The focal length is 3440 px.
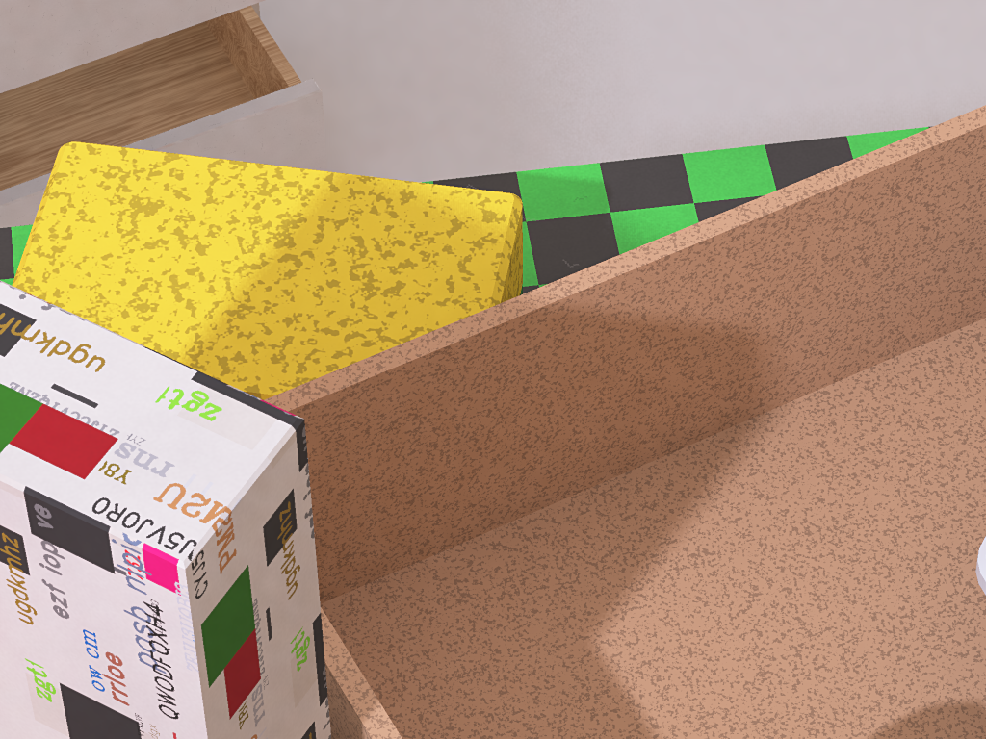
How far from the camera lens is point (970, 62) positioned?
2084 mm

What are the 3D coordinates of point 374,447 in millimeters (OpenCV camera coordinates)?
(-26, 17, 755)

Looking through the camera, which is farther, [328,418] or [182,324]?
[182,324]

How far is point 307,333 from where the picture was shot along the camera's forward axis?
31.26 inches

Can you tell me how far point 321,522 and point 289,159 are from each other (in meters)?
1.22

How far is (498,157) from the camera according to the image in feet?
6.68

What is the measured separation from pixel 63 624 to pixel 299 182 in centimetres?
22.9

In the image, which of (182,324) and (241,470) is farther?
(182,324)

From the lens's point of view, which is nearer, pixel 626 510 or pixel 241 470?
pixel 241 470

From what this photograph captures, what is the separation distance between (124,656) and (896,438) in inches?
10.34

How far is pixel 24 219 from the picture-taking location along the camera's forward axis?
1908mm

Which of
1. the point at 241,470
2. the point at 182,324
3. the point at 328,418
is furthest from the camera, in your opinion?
the point at 182,324

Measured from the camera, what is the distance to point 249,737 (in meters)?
0.64

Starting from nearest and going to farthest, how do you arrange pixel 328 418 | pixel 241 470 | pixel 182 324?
1. pixel 241 470
2. pixel 328 418
3. pixel 182 324

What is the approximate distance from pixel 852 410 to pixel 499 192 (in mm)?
99

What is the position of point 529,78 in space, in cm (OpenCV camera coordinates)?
(2.2, -17.6, 208.0)

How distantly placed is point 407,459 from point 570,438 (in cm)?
4.5

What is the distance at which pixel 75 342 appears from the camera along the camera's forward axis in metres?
0.61

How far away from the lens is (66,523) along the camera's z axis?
59.0 centimetres

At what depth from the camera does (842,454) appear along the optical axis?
0.81 m

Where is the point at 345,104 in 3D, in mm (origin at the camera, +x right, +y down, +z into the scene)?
(-89, -160, 2067)

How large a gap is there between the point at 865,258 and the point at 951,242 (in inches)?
1.01

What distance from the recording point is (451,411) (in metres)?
0.76
